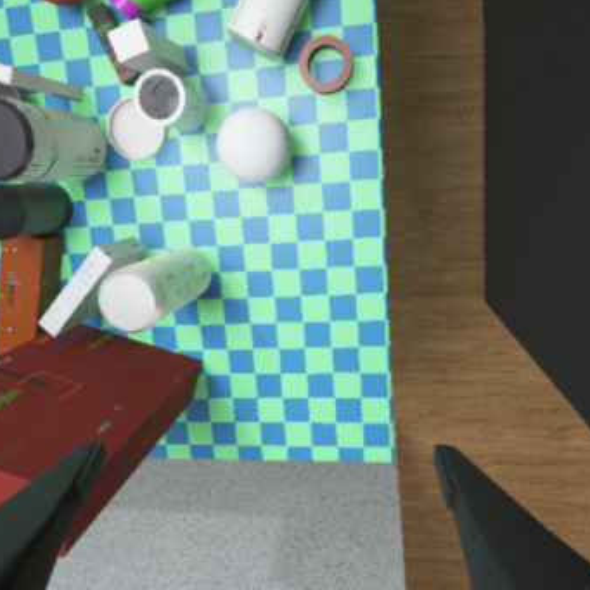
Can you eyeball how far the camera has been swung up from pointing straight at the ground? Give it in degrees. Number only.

16

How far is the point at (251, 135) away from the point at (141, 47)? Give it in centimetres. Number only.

10.8

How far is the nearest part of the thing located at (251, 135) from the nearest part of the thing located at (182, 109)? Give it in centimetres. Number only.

2.8

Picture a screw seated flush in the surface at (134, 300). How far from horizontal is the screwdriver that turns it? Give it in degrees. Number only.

90

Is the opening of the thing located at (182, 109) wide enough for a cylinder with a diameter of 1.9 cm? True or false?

True.

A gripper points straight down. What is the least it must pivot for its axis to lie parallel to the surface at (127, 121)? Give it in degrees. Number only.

90

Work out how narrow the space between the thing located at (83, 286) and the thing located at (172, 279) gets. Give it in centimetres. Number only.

2.1

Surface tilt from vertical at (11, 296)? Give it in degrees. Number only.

90

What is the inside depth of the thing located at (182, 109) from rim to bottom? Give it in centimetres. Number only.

6.1

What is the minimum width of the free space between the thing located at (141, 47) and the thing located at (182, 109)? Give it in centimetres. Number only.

0.6

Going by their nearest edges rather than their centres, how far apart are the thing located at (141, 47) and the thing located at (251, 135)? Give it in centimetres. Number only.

6.6

